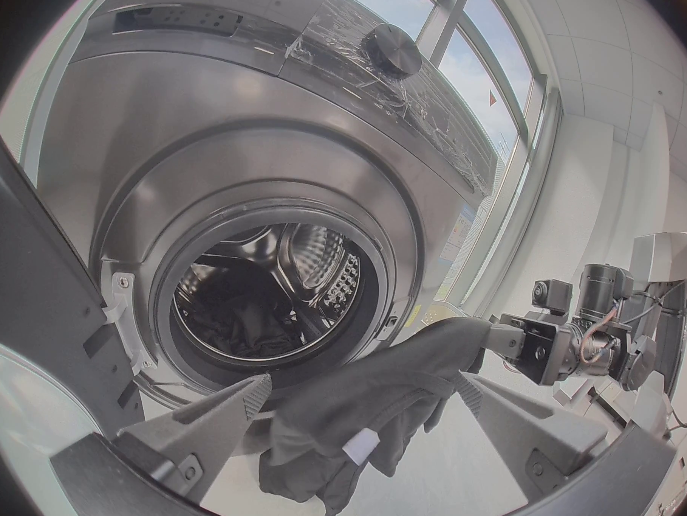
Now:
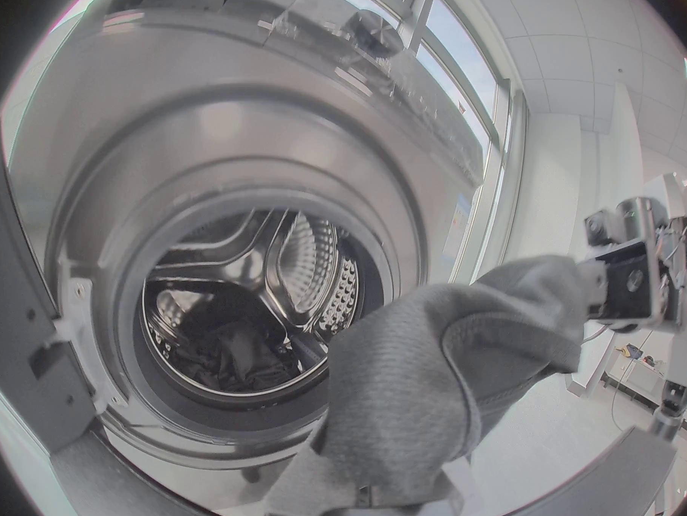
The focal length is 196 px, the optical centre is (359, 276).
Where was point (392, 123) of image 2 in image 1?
[401, 144]
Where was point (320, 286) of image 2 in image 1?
[327, 268]
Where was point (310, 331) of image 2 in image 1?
[315, 306]
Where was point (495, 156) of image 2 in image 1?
[521, 151]
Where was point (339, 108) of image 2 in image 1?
[351, 133]
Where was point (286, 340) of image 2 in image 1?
[292, 312]
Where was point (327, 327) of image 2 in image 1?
[331, 304]
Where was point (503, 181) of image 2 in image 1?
[527, 176]
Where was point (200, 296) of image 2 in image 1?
[215, 268]
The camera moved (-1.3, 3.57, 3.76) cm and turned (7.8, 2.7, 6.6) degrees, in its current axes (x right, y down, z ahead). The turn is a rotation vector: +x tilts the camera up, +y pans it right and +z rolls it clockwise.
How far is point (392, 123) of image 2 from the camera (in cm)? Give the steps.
Match in image 1: (401, 144)
Lens distortion: too large to triangulate
Estimated depth ~ 16.7 cm
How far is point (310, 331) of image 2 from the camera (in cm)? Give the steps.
Match in image 1: (315, 306)
Lens distortion: small
Corrected for the turn = (315, 306) rotated by (-7.8, -2.7, -6.6) degrees = (309, 340)
Shift in y = 340 - 331 = 9 px, too small to triangulate
Estimated depth ~ 55.7 cm
